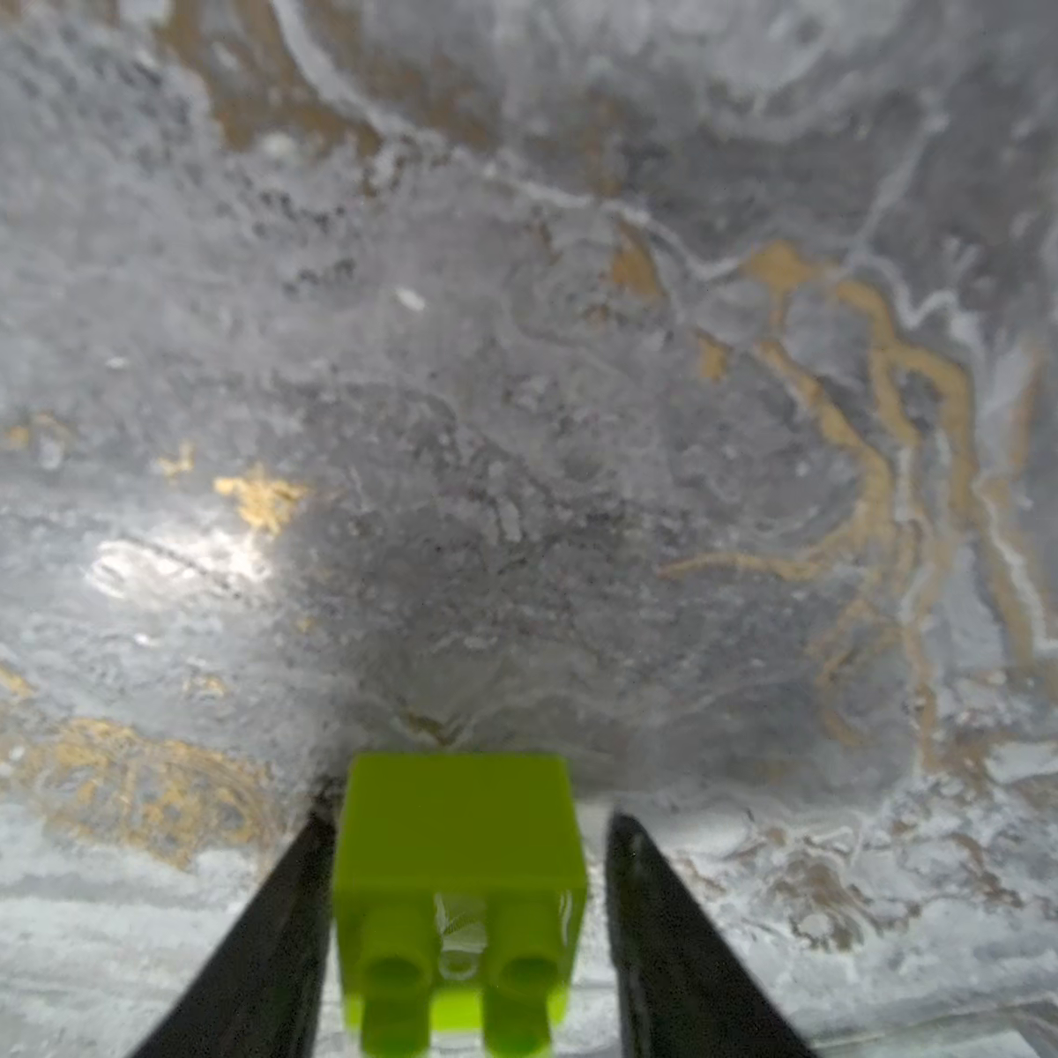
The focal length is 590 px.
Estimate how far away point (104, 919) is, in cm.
9.5
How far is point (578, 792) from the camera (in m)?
0.087
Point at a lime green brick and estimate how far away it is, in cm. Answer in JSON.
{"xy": [462, 883], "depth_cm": 6.9}
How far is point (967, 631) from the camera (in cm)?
7.7
